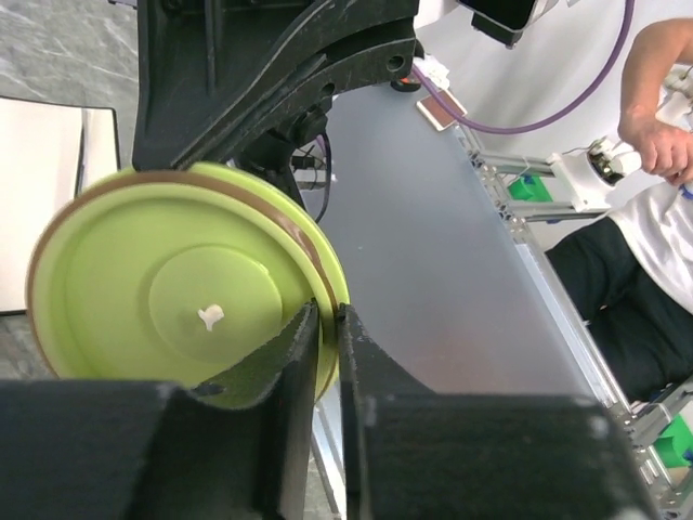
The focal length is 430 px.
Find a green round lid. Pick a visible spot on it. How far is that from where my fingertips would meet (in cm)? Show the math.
Where the fingertips would meet: pixel (328, 313), depth ≈ 14.9 cm
Green round lid: pixel (167, 273), depth ≈ 14.6 cm
Forward = object depth - fingertip depth = 14.6 - 14.9 = -0.3 cm
Right of the fingertips ≈ -5.5 cm
Down from the fingertips ≈ -1.4 cm
Straight-line distance = sqrt(forward^2 + right^2 + down^2) = sqrt((-0.3)^2 + (-5.5)^2 + (-1.4)^2) = 5.7 cm
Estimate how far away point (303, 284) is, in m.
0.148
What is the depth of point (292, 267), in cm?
14.6
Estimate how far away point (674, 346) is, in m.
0.825
